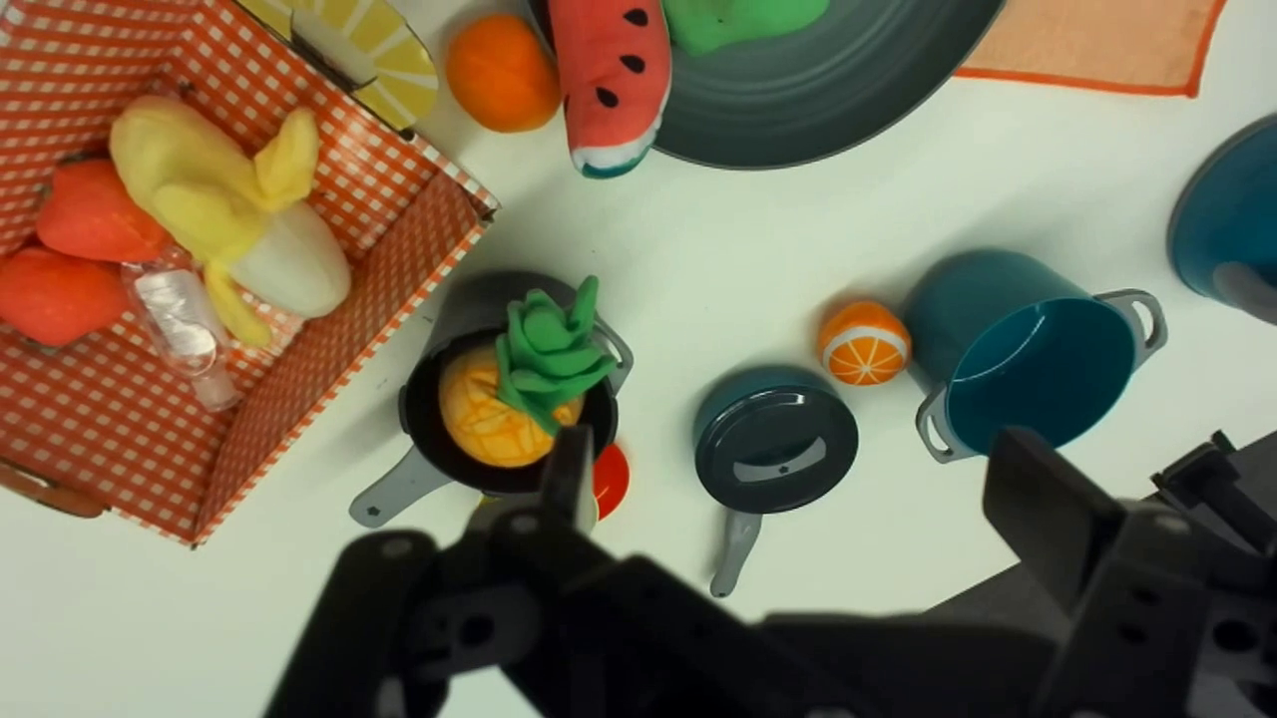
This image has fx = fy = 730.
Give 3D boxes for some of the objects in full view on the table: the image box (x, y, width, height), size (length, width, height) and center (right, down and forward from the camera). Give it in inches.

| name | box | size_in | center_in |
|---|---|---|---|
| orange fruit toy | [817, 301, 95, 85] | [2.1, 1.9, 1.6] | [5.6, -0.5, 18.7] |

